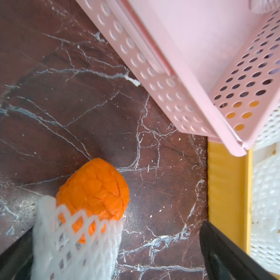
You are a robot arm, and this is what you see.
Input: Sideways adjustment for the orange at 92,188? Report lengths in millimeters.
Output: left 22 mm
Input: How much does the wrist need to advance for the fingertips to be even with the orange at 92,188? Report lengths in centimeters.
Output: 2.6 cm
